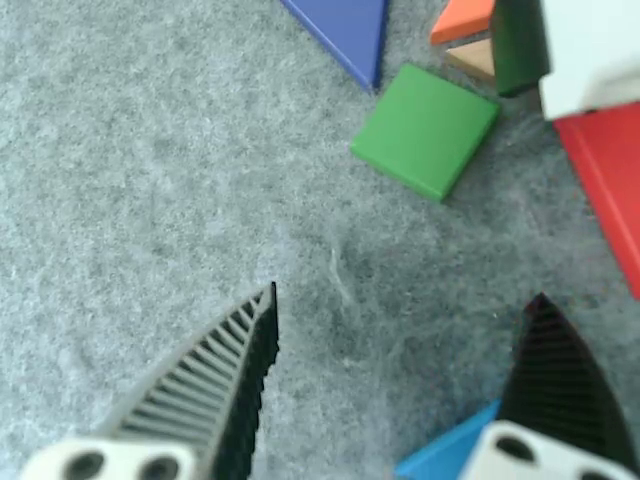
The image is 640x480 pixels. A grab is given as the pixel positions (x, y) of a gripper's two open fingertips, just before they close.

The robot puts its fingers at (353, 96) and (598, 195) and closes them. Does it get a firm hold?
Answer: No

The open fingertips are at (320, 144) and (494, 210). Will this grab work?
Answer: Yes

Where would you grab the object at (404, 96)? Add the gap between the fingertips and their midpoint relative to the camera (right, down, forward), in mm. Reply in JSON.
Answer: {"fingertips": [[335, 129], [508, 172]], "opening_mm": 59, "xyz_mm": [32, -30, 151]}

